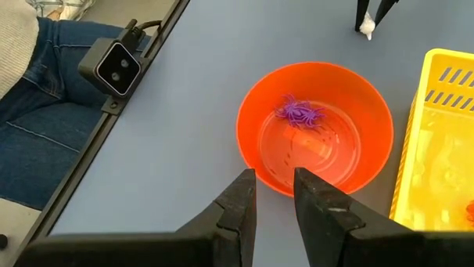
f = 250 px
Say whether the orange bowl at pixel x=341, y=149 is left of the gripper.
[A] No
[B] Yes
Answer:
A
How far off is the yellow basket at pixel x=449, y=173 from the hand's fingertips?
[A] 7 in
[B] 5 in
[C] 10 in
Answer:
A
Which side would I find the purple spider trinket at pixel x=296, y=110 on relative to my fingers, left or right?
[A] right
[B] left
Answer:
A
How far is the purple spider trinket at pixel x=296, y=110 from me, looking through this camera?
[A] 17 in
[B] 9 in
Answer:
B
